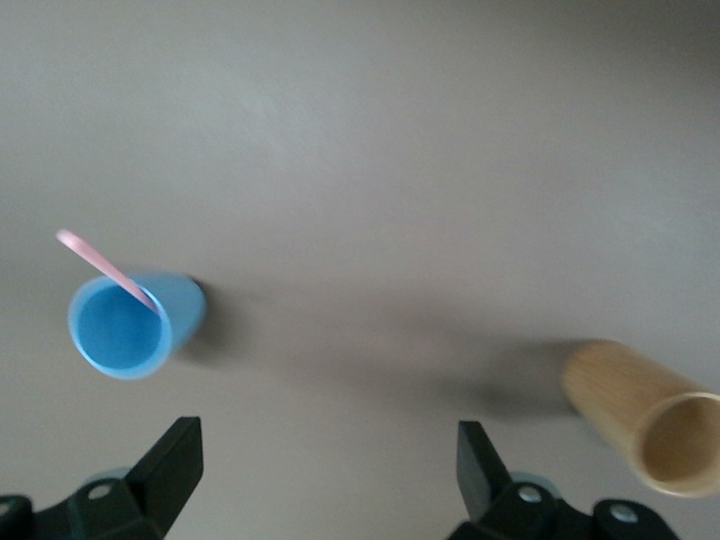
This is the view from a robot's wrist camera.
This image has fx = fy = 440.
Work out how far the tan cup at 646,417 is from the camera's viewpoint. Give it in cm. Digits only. 31.7
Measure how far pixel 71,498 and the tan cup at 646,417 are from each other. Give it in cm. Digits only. 35.5
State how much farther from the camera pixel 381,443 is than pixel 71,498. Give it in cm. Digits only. 35.5
